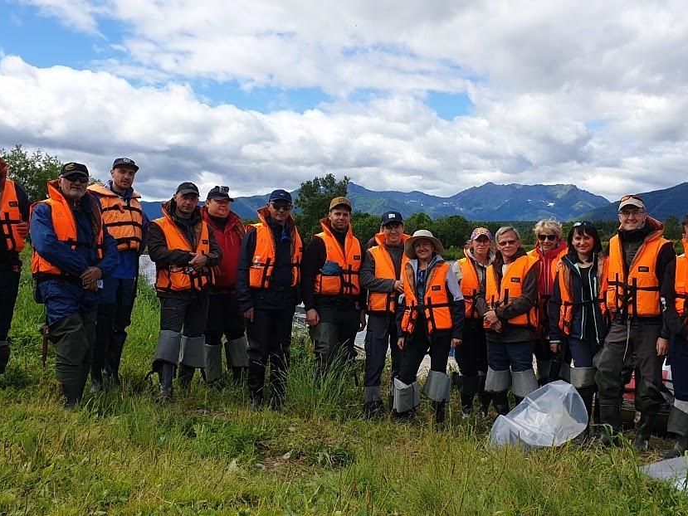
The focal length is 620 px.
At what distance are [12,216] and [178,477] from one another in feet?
9.59

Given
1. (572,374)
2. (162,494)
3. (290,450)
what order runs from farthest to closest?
(572,374), (290,450), (162,494)

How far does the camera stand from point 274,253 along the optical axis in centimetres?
556

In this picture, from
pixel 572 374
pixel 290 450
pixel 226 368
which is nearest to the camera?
pixel 290 450

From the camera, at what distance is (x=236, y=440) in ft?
14.1

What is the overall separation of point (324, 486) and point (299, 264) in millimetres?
2705

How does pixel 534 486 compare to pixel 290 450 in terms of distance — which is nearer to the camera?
pixel 534 486

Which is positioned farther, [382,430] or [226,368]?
[226,368]

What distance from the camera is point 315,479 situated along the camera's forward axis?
342 centimetres

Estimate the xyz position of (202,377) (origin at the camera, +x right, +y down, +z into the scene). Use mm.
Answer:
(-1431, 1209, 6387)

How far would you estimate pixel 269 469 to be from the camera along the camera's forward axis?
391 centimetres

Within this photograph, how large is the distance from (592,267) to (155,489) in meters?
3.97

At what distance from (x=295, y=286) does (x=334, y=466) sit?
201cm

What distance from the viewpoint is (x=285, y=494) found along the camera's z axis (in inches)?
125

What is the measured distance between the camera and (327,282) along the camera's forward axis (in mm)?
5591

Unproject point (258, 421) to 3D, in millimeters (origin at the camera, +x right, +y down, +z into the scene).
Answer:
(-658, 1274, 4861)

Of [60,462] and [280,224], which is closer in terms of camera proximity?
[60,462]

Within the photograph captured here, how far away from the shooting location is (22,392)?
198 inches

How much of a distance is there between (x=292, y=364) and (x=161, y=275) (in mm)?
1488

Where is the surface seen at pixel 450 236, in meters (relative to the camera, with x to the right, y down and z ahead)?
(9.99, -2.06, 57.51)

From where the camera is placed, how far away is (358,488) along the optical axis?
3.32m

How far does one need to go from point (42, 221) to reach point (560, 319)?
4.29m

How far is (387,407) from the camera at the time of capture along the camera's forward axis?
591cm
